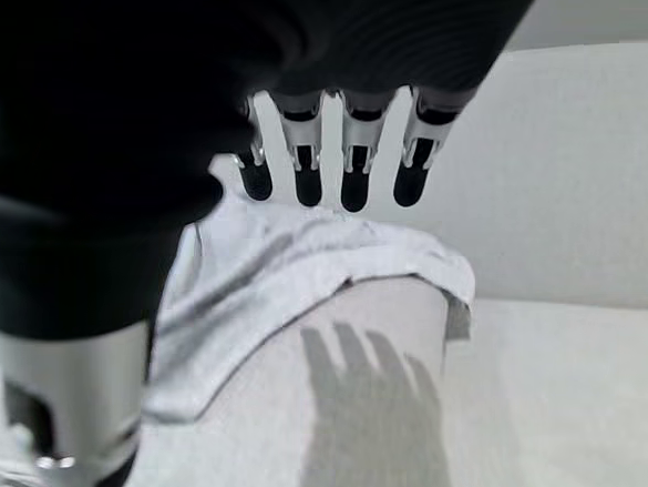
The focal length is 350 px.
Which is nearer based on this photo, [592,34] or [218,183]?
[218,183]

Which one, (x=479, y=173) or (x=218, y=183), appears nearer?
(x=218, y=183)

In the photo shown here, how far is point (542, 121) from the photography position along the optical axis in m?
0.435

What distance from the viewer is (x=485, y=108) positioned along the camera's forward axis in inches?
17.50

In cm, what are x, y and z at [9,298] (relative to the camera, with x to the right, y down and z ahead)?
(-4.4, 0.8, 4.8)

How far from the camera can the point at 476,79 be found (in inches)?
3.46

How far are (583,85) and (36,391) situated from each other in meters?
0.537

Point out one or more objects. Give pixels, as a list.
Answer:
- garment (281, 273)

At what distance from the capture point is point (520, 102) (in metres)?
0.434

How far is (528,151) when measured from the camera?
0.450 meters

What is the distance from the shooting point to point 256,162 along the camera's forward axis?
166 mm

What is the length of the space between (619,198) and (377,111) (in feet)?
1.506

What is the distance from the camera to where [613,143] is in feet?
1.392

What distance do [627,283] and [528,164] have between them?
211 mm

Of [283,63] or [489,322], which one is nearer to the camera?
[283,63]

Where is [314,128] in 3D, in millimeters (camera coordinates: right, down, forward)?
(-4, -51, 157)

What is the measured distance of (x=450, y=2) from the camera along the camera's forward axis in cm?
6.5

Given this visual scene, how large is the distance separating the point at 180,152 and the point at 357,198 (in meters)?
0.147
